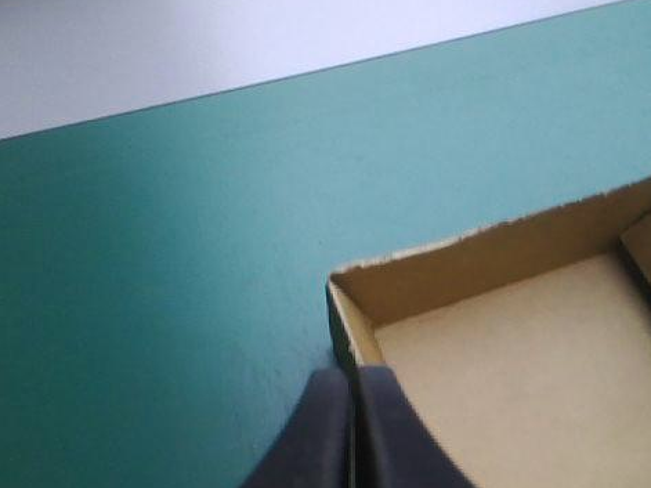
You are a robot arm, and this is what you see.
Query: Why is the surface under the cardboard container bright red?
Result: It isn't red; it's green.
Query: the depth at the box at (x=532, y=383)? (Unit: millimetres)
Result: Roughly 484 mm
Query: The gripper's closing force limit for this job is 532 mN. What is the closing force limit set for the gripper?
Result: 532 mN
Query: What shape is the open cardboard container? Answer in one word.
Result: Rectangular
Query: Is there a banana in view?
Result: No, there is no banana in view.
